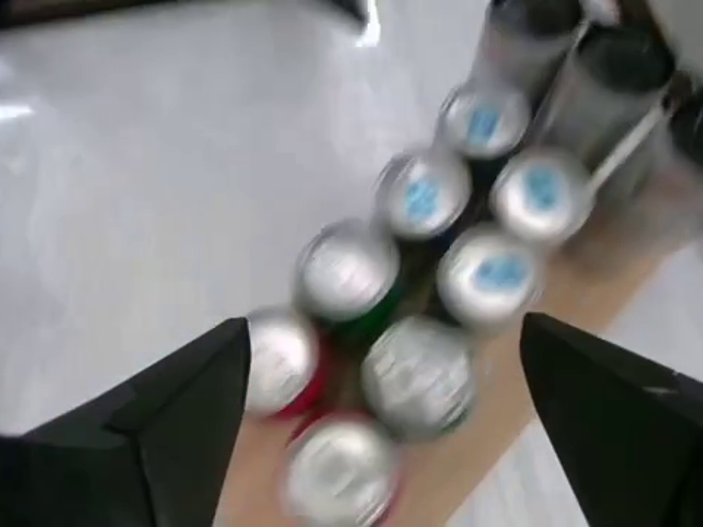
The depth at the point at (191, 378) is 3 inches.
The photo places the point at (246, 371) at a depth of 4 inches.
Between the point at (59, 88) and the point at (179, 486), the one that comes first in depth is the point at (179, 486).
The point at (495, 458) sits 14 inches from the camera.
